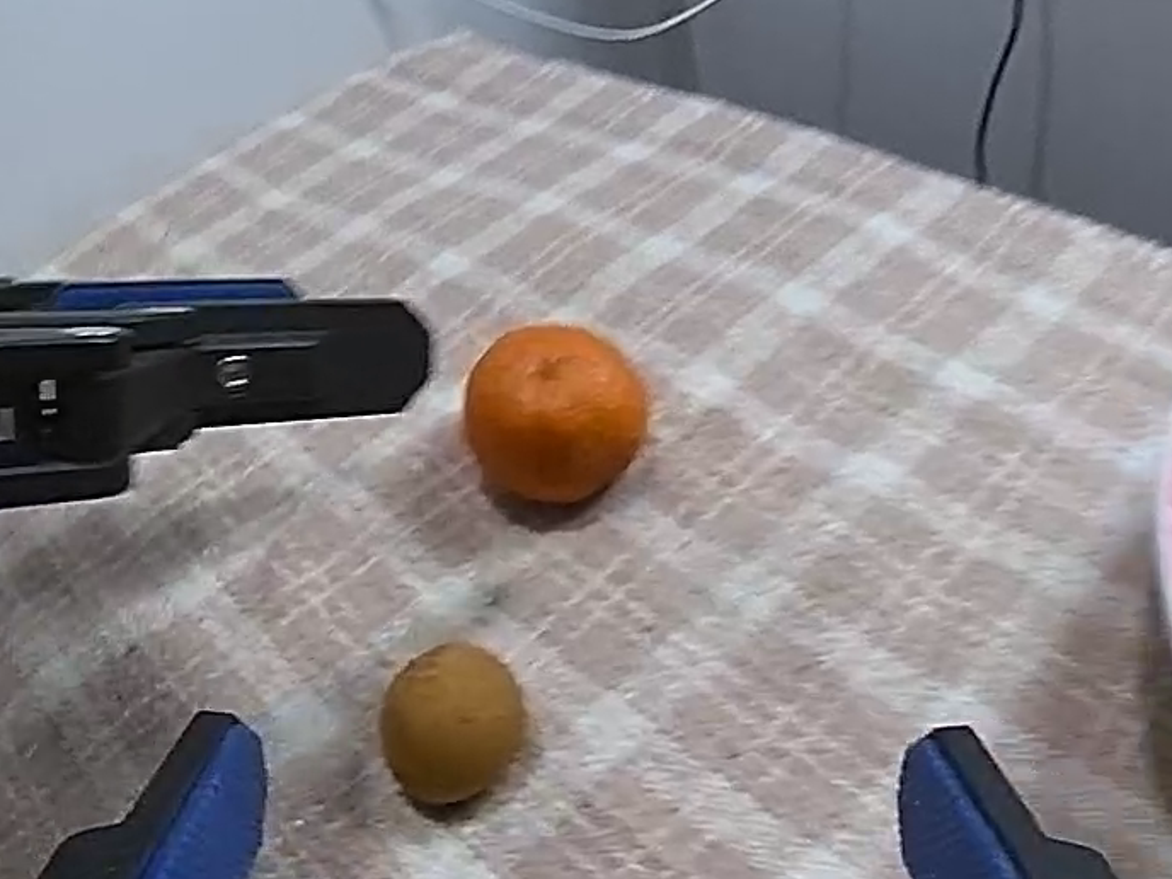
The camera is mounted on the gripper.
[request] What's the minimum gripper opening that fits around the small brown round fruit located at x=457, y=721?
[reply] Around 25 millimetres
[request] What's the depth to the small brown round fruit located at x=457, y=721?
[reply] Around 169 millimetres
